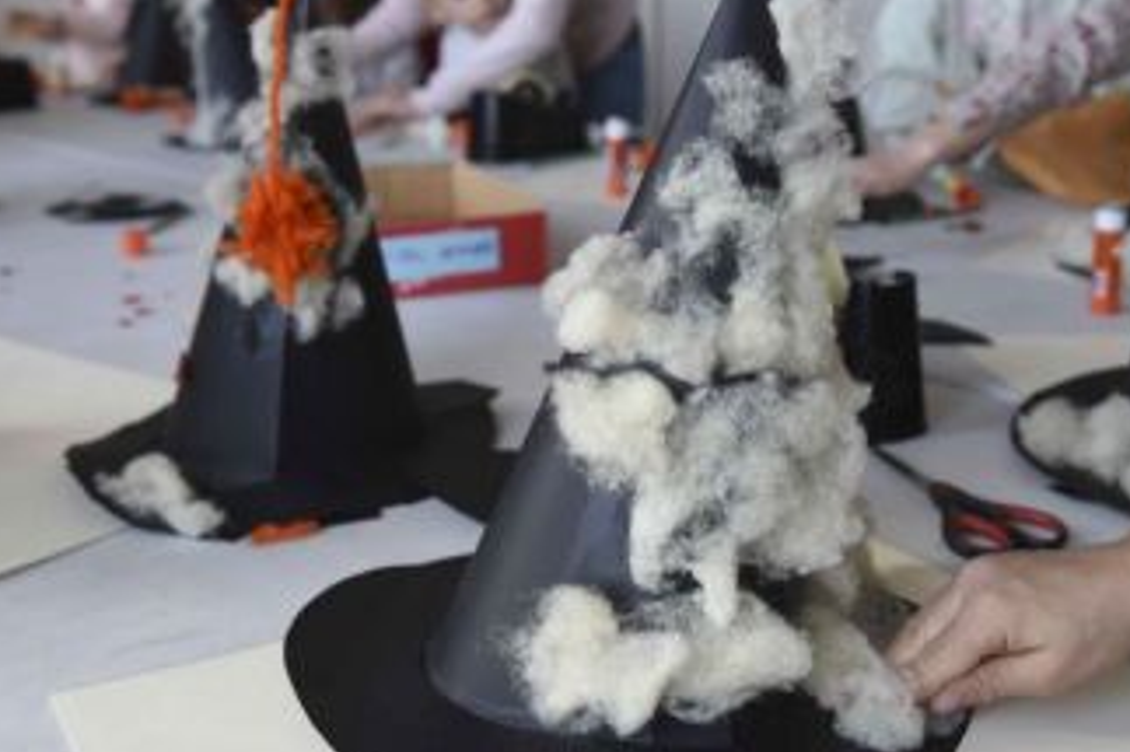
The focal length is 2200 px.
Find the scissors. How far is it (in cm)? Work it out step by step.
Pixel: (984, 519)
Endpoints: (872, 452), (1061, 547)
Apparent size = √((1061 − 872)² + (547 − 452)²) = 212 px
True size ≈ 10.4 cm
Depth = focal length × true size / apparent size = 2200 × 10.4 / 212 = 107.9 cm
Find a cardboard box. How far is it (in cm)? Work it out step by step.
Pixel: (456, 229)
Endpoints: (376, 208), (547, 253)
Apparent size = √((547 − 376)² + (253 − 208)²) = 177 px
True size ≈ 12.4 cm
Depth = focal length × true size / apparent size = 2200 × 12.4 / 177 = 154.1 cm
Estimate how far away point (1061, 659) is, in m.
0.92
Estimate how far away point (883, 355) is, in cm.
121.4
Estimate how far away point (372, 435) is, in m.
1.18
